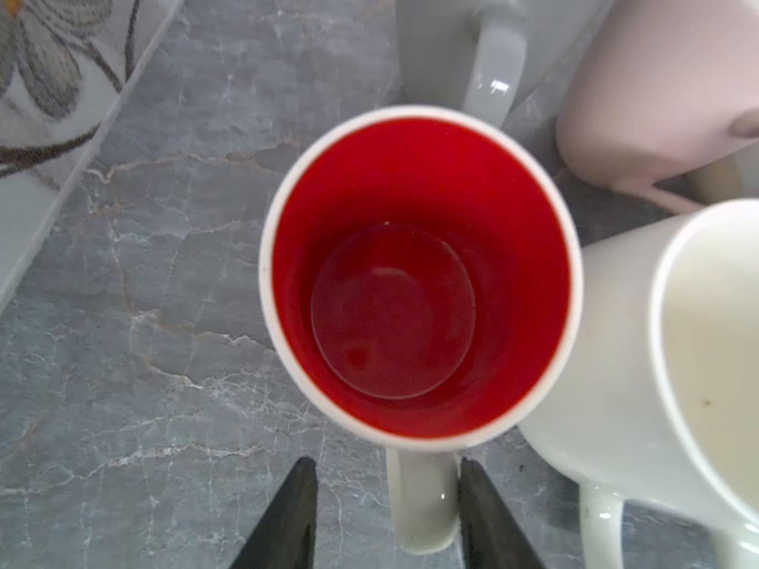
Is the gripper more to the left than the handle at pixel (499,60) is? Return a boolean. True
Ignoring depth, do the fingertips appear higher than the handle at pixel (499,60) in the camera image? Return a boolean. False
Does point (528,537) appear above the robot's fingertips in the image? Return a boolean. False
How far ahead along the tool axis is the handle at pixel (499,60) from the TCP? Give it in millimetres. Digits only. 53
